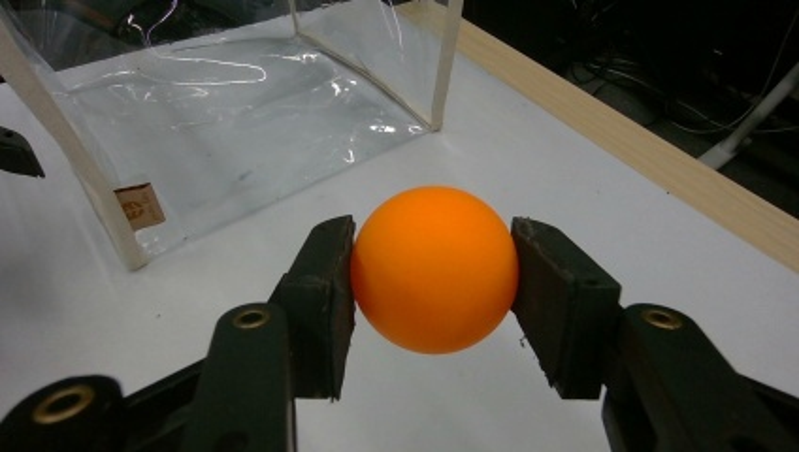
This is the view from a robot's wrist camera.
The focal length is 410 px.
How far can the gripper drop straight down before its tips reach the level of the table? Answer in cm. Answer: About 12.9 centimetres.
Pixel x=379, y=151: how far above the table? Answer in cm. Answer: About 0.0 centimetres.
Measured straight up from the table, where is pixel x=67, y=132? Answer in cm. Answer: About 9.9 centimetres.
